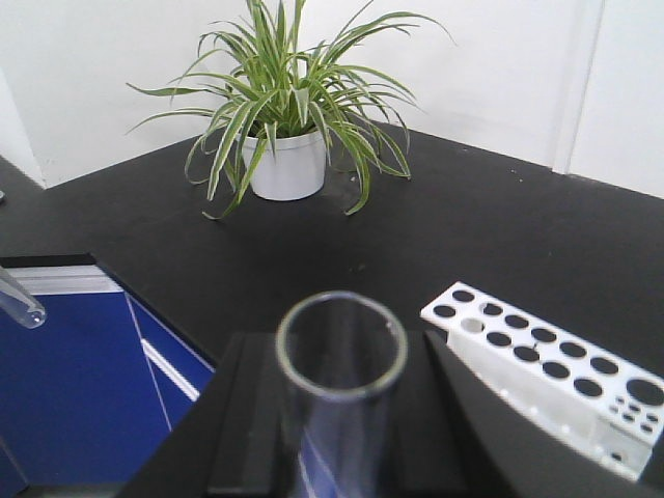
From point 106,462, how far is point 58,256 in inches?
23.74

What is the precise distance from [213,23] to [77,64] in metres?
0.318

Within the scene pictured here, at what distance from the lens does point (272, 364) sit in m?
0.107

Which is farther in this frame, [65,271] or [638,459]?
[65,271]

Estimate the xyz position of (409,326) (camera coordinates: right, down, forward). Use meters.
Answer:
(0.097, 0.120, 0.645)

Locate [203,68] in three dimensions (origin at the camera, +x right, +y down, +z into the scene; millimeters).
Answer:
(-294, -372, 1181)

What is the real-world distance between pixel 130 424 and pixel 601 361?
975 millimetres

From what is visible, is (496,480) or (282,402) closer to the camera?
(496,480)

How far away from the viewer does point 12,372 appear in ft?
3.307

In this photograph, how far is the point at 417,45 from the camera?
109.4 cm

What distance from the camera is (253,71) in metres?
0.868

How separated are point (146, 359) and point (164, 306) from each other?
1.148ft

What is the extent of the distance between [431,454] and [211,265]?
0.720 m

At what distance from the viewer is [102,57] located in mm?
1008

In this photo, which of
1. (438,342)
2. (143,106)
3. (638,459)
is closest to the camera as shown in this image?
(438,342)

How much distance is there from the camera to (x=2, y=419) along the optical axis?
3.564 feet

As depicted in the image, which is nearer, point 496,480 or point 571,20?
point 496,480

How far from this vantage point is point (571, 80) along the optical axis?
90.7 cm

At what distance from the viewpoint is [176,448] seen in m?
0.081

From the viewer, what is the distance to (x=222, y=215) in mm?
902

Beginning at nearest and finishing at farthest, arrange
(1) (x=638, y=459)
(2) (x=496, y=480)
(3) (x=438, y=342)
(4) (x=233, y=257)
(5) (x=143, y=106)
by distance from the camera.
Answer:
(2) (x=496, y=480), (3) (x=438, y=342), (1) (x=638, y=459), (4) (x=233, y=257), (5) (x=143, y=106)

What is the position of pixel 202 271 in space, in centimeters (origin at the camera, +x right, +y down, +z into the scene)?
(-19.3, 6.0, 76.6)

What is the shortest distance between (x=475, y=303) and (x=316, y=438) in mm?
482
